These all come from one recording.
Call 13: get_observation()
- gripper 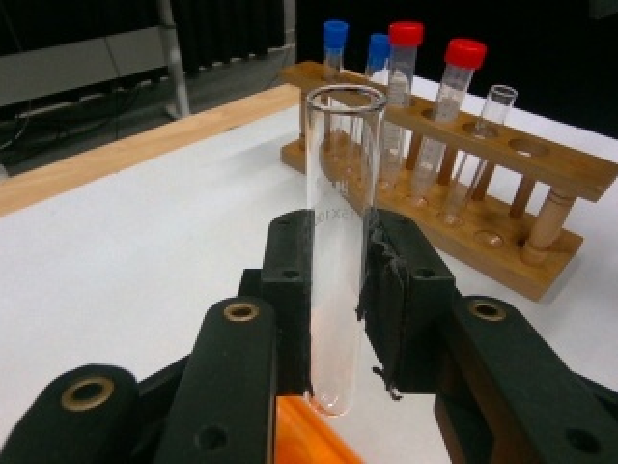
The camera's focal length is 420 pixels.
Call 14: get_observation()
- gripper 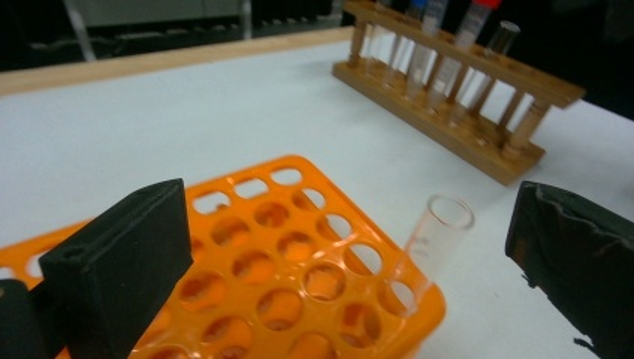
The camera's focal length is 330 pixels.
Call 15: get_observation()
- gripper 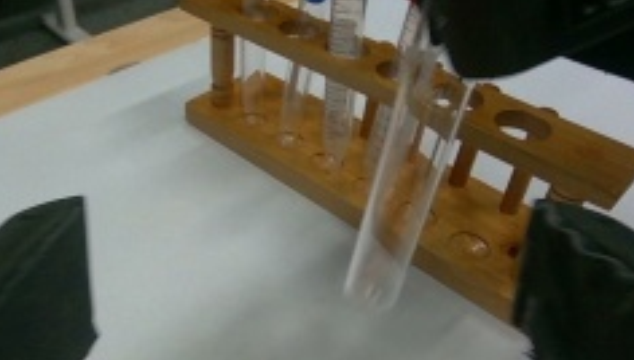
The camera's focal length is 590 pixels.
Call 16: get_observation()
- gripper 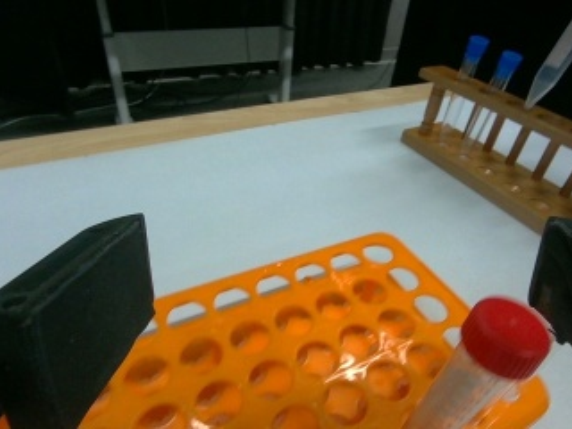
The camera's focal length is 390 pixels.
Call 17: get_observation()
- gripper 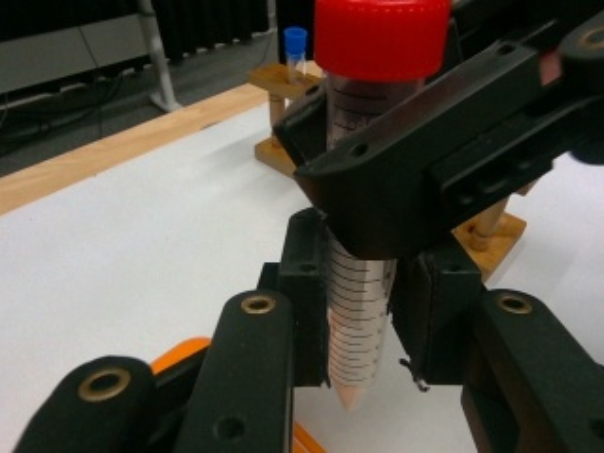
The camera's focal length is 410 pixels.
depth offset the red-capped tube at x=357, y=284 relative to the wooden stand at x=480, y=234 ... -19 cm
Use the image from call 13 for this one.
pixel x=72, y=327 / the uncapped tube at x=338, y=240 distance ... 23 cm
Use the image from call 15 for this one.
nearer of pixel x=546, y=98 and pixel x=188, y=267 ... pixel x=188, y=267
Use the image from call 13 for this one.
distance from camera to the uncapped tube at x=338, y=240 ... 8 cm
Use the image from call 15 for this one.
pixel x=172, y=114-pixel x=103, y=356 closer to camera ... pixel x=103, y=356
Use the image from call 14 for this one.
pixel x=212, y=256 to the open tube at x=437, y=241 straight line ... 9 cm
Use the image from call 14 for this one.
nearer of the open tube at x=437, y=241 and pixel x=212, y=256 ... the open tube at x=437, y=241
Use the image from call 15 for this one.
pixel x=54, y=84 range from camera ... 44 cm
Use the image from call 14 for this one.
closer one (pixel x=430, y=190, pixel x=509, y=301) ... pixel x=509, y=301
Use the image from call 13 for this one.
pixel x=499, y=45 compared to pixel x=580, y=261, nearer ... pixel x=580, y=261
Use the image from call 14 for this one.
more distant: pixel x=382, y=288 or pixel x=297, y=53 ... pixel x=297, y=53
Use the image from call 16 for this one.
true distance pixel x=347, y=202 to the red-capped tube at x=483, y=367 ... 25 cm
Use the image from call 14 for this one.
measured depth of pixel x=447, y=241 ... 10 cm
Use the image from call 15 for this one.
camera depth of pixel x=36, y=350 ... 7 cm
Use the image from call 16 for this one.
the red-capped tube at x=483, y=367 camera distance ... 10 cm
